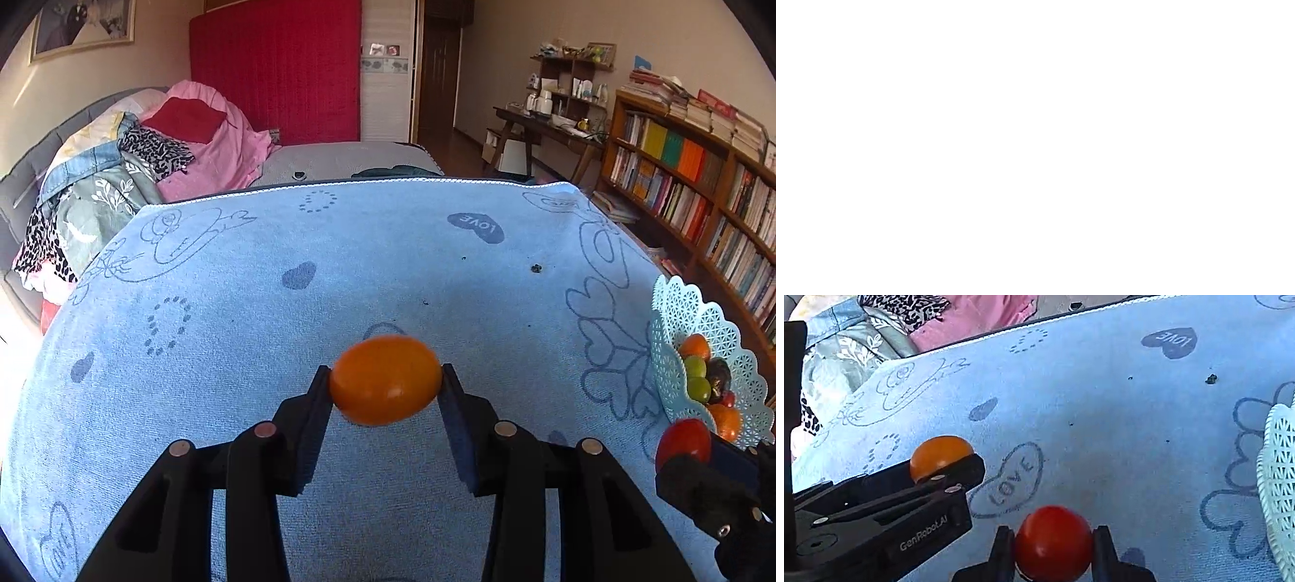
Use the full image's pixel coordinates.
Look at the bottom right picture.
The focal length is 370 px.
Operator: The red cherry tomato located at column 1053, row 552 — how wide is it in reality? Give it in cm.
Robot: 3 cm
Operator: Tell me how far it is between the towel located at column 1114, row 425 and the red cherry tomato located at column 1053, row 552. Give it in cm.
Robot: 20 cm
